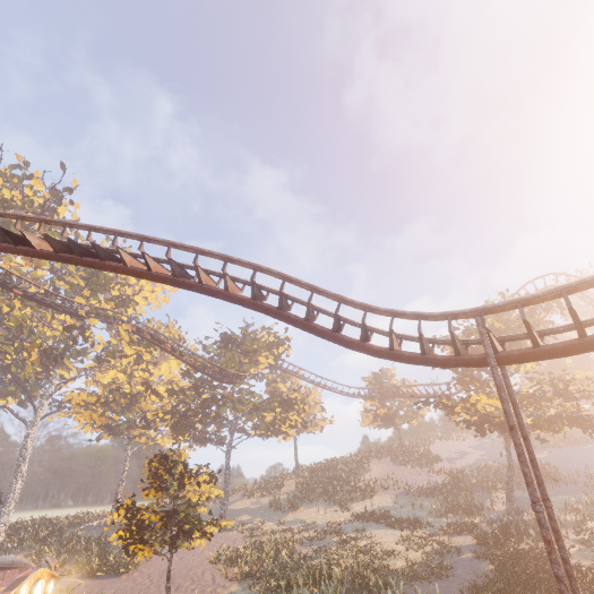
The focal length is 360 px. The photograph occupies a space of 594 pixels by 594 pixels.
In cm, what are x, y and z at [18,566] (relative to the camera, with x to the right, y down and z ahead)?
(-629, 612, 823)

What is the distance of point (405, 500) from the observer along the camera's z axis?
111ft

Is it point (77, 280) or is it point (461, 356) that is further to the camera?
point (77, 280)

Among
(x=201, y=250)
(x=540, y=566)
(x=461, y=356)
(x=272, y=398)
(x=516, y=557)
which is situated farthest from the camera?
(x=272, y=398)

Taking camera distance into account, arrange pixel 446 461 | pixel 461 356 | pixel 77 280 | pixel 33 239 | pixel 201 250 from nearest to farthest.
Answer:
pixel 461 356 < pixel 201 250 < pixel 33 239 < pixel 77 280 < pixel 446 461

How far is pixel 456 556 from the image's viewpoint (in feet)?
68.9

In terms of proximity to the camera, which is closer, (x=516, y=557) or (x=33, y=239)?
(x=33, y=239)

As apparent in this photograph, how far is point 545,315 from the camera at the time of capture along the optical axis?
995 inches

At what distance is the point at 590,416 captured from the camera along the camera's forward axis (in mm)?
23759

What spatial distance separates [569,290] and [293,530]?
3015 cm

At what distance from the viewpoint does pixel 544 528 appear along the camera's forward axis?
6.33 m

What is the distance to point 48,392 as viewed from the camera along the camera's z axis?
39.6 meters

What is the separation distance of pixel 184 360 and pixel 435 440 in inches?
1754

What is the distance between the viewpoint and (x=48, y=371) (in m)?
43.0

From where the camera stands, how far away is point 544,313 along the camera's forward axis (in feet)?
85.0

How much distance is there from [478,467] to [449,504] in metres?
10.4

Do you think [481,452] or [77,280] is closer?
[77,280]

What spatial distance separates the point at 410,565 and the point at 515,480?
62.4ft

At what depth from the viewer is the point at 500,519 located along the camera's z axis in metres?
25.6

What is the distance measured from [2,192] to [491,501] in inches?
2374

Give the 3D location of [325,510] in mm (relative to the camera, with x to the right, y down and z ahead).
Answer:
(2701, 20306, 33898)

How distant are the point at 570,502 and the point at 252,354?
97.2 ft

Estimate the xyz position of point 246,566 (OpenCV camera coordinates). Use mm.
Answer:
(-3248, 17346, 23060)
